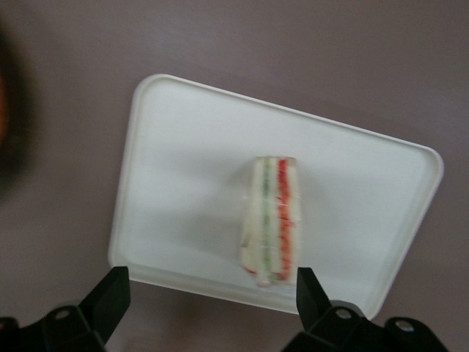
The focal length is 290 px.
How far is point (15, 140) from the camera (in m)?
0.336
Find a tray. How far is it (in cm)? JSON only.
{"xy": [183, 169], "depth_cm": 34.9}
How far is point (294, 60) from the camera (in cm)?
31.9
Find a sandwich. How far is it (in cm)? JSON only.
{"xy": [272, 220], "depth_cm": 30.2}
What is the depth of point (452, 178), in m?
0.360
